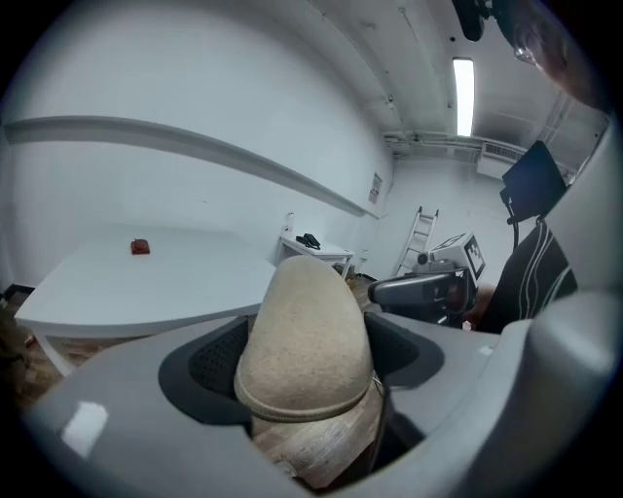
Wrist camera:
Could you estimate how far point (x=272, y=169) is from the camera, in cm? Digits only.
135.3

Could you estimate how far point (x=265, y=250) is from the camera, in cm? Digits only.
160.5

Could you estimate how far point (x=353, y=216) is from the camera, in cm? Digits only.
258.1

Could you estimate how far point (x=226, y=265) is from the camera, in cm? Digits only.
63.7

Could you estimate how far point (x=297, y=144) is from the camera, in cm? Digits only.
129.0

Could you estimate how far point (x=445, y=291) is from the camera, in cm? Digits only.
13.1

